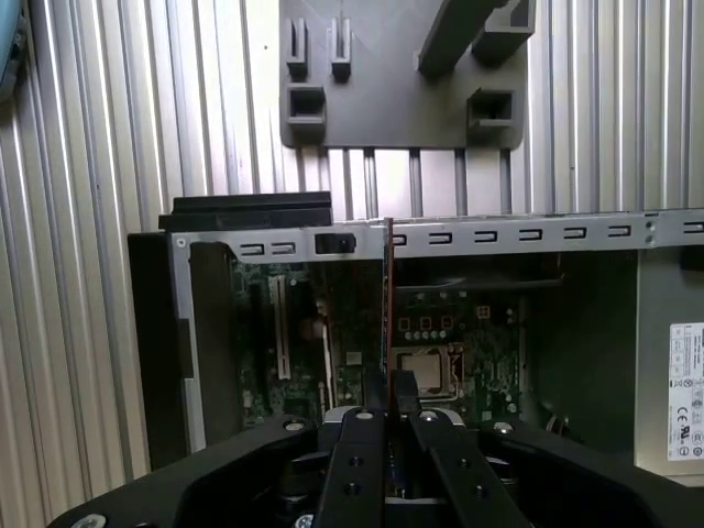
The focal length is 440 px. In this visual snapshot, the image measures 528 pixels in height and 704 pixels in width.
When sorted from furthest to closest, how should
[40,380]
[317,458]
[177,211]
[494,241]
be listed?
[40,380] → [177,211] → [494,241] → [317,458]

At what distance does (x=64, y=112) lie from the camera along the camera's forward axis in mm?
366

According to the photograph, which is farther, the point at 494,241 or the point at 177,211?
the point at 177,211

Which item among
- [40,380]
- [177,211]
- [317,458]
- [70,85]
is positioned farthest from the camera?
[40,380]

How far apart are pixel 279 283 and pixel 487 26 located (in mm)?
256

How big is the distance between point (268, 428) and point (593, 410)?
250 mm

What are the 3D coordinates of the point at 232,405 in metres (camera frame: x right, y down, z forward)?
(-0.097, 0.110, 0.350)

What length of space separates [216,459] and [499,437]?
7.0 cm

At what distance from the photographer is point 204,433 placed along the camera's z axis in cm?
22.9

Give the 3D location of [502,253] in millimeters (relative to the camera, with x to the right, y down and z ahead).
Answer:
(73, -7, 212)

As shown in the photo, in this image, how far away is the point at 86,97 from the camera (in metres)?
0.37

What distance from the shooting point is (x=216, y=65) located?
36.4cm

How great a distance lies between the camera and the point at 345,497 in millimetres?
79

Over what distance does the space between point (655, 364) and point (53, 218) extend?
18.10 inches

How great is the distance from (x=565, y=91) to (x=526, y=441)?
1.165 ft

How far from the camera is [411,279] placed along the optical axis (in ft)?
0.76

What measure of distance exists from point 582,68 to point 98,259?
0.45 meters

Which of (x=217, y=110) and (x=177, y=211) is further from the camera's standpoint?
(x=217, y=110)

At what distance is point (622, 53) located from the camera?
0.37 m

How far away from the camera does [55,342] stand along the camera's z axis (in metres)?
0.39

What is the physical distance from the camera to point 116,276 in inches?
14.94

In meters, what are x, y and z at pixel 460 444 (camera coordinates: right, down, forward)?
(0.026, 0.042, 0.103)

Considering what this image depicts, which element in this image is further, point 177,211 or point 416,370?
point 416,370
